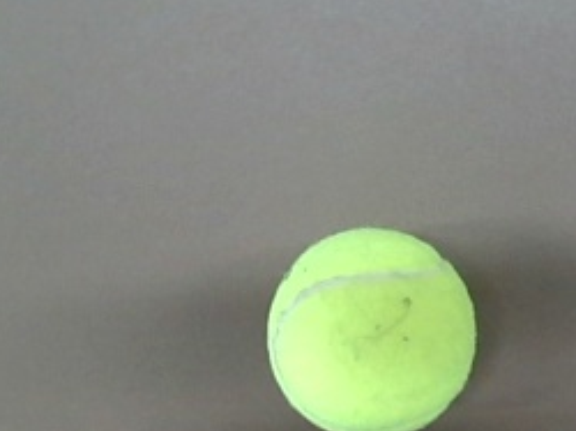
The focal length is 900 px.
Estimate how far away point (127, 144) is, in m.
0.304
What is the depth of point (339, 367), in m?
0.252
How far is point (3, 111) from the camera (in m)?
0.304
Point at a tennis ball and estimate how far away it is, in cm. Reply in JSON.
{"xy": [374, 333], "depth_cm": 25.1}
